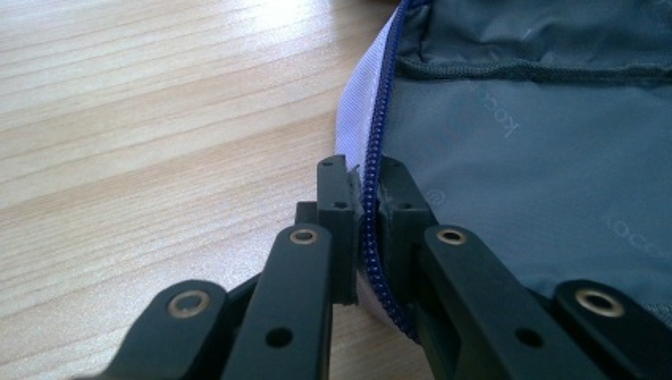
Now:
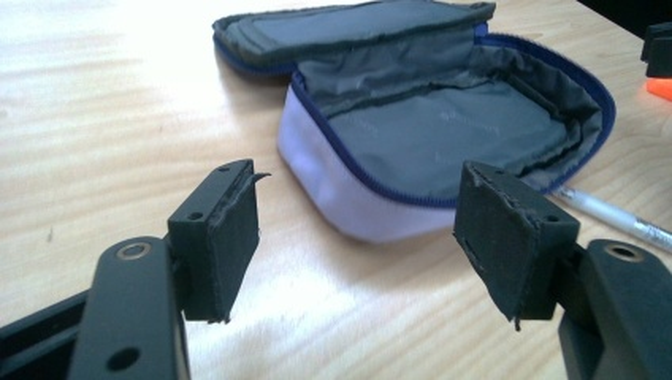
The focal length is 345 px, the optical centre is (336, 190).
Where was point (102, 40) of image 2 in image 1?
[72, 127]
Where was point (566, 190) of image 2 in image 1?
out of view
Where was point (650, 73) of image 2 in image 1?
out of view
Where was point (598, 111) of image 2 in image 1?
out of view
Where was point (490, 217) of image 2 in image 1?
on the gripper
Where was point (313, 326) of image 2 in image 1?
out of view
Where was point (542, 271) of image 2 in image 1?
on the gripper
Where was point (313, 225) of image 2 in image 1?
out of view
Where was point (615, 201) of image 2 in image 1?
out of view
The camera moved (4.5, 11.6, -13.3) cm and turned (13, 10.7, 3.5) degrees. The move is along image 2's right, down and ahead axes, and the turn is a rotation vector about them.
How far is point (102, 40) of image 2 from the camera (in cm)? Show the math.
Same point in image 1: (72, 127)
Lens distortion: small
With the camera's turn undone = (72, 127) rotated by (-13, -10.7, -3.5) degrees = (-46, 223)
Shift in y = 223 - 40 = 183 px
Pixels from centre = 223 - 190 = 33 px
Depth = (focal length * move down - pixels from centre * move ahead) / shift = (345 * 11.6 - 33 * (-13.3)) / 183 = (4002 - (-438.9)) / 183 = 4440.9 / 183 = 24.3 cm
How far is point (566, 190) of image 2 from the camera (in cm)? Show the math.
Same point in image 1: out of view, so can't triangulate
Depth ~ 22.0 cm
